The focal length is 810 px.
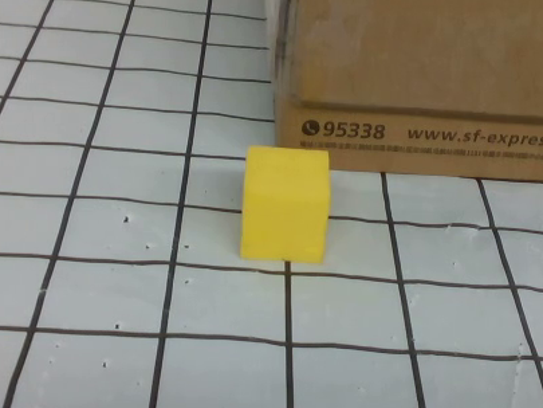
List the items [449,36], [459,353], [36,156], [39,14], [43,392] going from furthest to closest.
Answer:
[39,14]
[36,156]
[449,36]
[459,353]
[43,392]

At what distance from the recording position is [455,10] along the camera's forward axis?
34.4 cm

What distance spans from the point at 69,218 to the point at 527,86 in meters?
0.214

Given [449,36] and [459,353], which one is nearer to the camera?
[459,353]

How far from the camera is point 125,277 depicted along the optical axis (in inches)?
13.07

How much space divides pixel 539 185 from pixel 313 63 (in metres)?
0.138

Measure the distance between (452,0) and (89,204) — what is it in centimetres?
18.0

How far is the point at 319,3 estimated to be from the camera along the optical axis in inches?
13.36

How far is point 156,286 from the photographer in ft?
1.079

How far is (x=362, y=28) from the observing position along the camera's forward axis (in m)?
0.348

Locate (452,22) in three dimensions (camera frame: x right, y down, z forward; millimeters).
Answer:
(77, -77, 347)

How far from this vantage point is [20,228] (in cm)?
34.9

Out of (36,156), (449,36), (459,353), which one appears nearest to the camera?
(459,353)

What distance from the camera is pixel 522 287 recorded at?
349mm

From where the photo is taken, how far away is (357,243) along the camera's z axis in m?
0.362

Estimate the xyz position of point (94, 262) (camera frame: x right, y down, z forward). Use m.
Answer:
(-0.073, 0.024, 0.337)

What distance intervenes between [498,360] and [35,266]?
7.46 inches

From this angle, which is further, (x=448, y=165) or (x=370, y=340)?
(x=448, y=165)

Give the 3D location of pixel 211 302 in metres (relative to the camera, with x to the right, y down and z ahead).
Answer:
(-0.024, 0.040, 0.325)

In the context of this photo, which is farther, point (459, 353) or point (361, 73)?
point (361, 73)

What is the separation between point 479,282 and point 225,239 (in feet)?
0.368

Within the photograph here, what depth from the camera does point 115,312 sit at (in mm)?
316

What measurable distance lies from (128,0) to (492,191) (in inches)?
10.58
